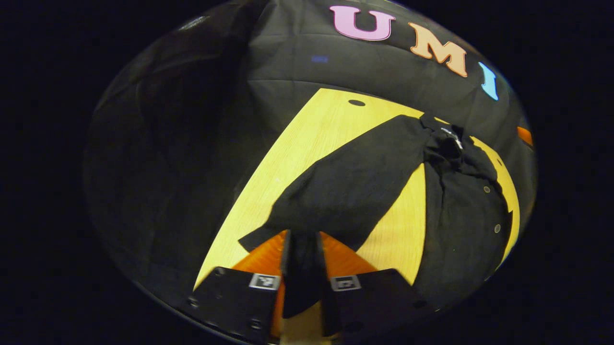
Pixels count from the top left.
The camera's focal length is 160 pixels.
For this image, determine the depth of the point at (411, 207). 15.6 centimetres
What's the range from the camera to the point at (288, 80)? 64.8 centimetres
From the camera, how far is the point at (400, 125)? 29.6 centimetres
what is distance of the point at (356, 92) to the camera 61.6 centimetres
